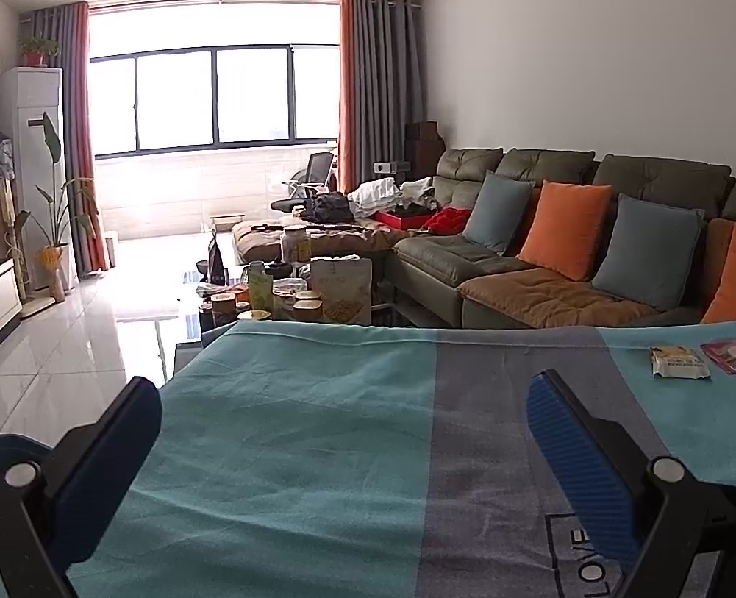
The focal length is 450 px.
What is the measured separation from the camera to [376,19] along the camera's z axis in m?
3.330

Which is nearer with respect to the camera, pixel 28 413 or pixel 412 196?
pixel 28 413

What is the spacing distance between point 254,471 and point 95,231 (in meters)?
3.563

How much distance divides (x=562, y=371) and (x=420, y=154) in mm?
3344

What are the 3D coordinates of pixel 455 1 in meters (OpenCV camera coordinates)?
(0.726, -2.311, 2.954)

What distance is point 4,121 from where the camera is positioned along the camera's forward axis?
2.256m

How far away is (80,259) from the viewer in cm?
304.2

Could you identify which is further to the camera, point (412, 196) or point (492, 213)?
point (412, 196)

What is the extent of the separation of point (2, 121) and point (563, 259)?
362.0cm

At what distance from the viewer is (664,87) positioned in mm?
1504

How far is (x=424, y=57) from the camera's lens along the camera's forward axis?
3581 mm

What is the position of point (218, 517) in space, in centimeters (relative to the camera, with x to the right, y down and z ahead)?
(-7.7, 11.8, 21.1)

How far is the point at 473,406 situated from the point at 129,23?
4398 millimetres

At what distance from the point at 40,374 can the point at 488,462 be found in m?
2.142

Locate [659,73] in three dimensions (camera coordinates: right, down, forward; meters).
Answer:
(1.313, -0.945, 1.510)

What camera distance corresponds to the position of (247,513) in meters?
0.218

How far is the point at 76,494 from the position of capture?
0.209 feet

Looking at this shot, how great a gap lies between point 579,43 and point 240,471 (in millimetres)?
2518

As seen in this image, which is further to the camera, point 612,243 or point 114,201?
point 114,201

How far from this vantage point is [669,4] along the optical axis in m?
1.323

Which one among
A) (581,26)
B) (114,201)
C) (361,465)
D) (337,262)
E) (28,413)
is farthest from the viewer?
(114,201)

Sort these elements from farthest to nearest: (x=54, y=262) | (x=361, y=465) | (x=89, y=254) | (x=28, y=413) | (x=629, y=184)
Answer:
(x=89, y=254) → (x=54, y=262) → (x=629, y=184) → (x=28, y=413) → (x=361, y=465)

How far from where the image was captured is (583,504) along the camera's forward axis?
80 millimetres
